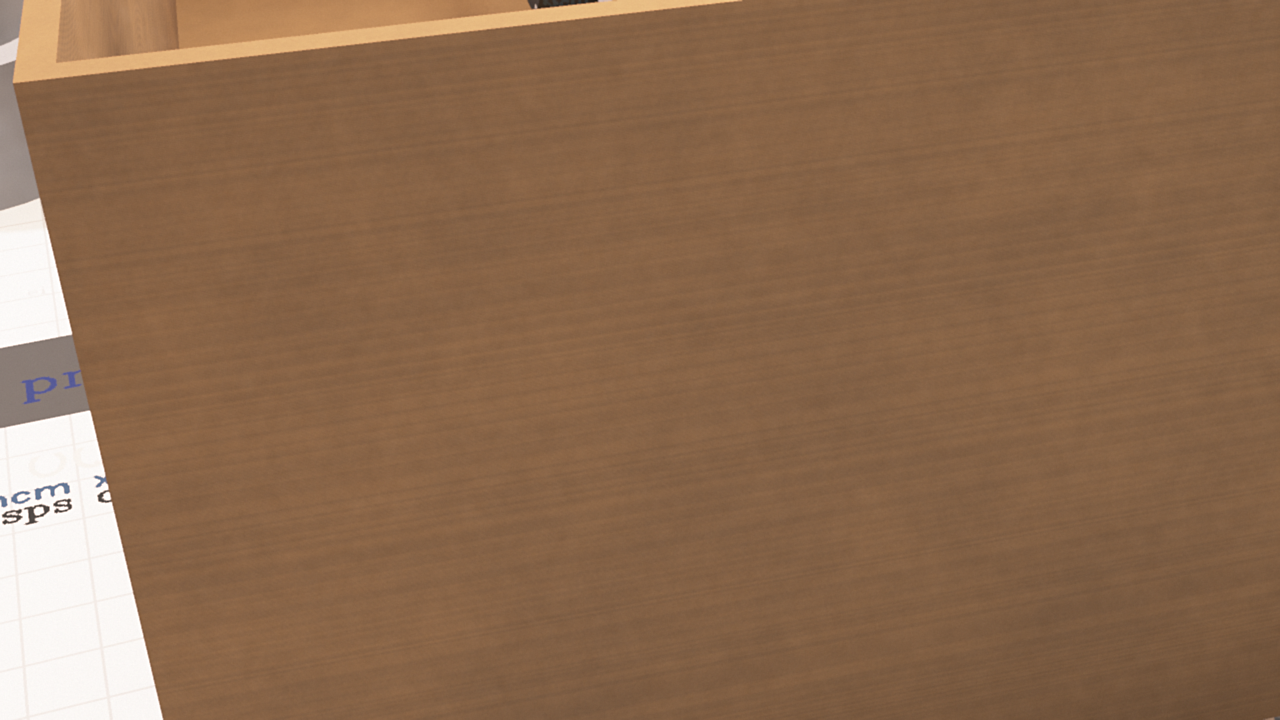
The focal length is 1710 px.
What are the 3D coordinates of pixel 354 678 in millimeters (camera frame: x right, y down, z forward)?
(-48, 54, 289)

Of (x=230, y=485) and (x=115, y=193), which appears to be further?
(x=230, y=485)

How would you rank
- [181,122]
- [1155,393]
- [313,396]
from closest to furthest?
[181,122], [313,396], [1155,393]

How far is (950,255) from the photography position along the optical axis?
0.899 ft

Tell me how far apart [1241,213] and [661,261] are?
100mm

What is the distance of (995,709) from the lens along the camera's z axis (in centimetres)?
33.4

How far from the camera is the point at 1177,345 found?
0.971 feet

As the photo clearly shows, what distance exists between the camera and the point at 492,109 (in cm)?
24.1

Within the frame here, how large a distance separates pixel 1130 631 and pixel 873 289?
0.104 m

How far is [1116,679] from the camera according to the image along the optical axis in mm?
338

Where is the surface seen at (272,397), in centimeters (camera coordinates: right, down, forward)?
(-5.5, 0.6, 25.7)

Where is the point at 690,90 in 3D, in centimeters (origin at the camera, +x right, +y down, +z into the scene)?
(0.7, -3.9, 24.7)

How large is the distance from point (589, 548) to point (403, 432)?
4.1 cm

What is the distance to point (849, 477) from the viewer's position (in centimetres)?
29.3

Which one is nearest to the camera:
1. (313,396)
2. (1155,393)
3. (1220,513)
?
(313,396)

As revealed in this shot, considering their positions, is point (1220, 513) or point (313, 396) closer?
point (313, 396)

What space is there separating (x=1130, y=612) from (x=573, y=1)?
0.390 metres

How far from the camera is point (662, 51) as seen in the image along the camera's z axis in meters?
0.243

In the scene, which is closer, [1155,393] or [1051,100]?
[1051,100]

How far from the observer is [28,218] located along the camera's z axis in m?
0.555

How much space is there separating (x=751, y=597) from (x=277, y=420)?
0.092 meters

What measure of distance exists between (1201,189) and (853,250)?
6.0cm

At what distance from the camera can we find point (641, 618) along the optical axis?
0.979 feet
